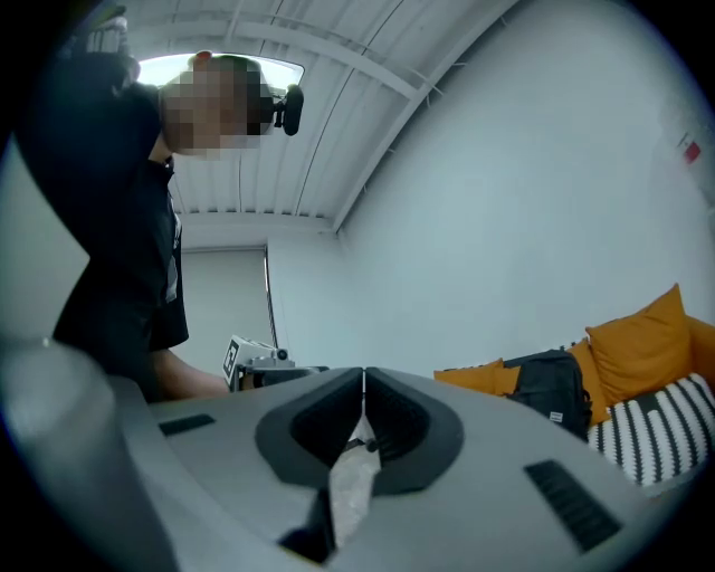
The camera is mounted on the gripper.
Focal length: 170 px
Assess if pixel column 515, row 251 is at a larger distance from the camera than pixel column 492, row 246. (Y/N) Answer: N
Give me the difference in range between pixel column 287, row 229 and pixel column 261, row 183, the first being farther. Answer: 0.51 metres
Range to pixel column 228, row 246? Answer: 1.79 metres
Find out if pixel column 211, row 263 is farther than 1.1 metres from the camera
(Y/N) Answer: Y
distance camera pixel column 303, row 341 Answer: 1.62 metres
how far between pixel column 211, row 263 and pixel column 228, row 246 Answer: 0.30 metres
